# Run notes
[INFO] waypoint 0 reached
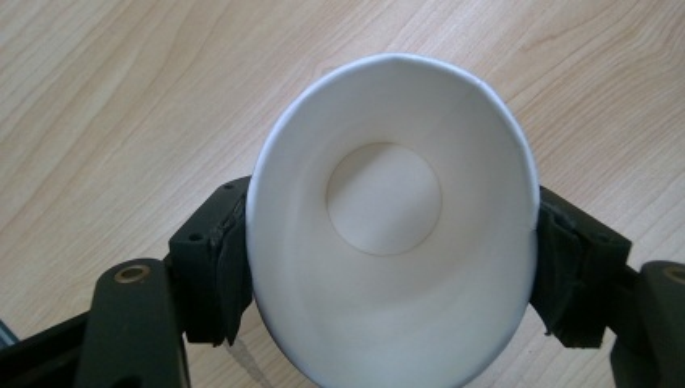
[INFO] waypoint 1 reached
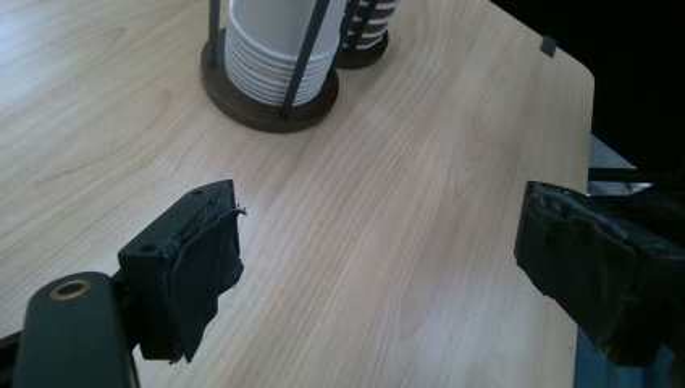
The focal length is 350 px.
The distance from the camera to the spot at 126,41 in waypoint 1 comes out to 255 millimeters.
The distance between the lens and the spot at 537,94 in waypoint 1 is 410 millimeters.
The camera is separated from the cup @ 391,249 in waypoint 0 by 155 millimeters.
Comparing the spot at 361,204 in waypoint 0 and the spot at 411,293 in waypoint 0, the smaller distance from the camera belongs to the spot at 411,293 in waypoint 0.
